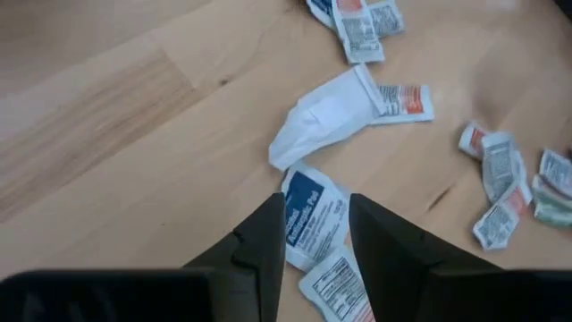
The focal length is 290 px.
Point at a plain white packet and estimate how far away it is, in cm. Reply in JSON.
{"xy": [336, 110], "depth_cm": 17.7}
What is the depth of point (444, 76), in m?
0.218
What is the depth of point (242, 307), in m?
0.051
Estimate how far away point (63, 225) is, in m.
0.121
